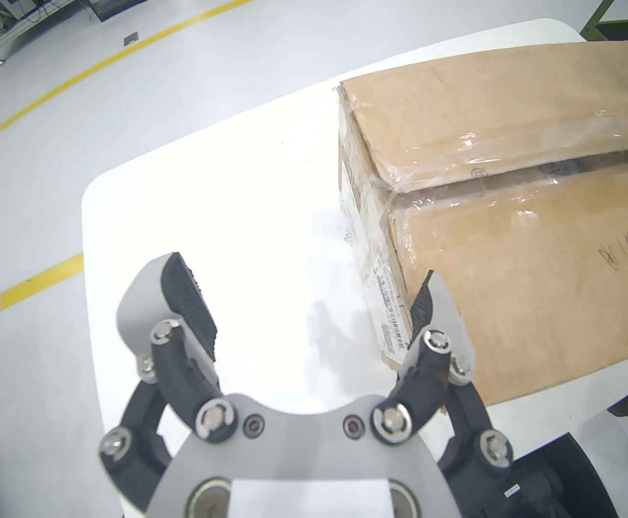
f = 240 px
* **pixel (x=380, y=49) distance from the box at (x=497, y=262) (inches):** 64.9
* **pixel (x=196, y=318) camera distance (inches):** 4.2
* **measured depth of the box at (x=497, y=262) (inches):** 5.6
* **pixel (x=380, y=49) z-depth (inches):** 49.0
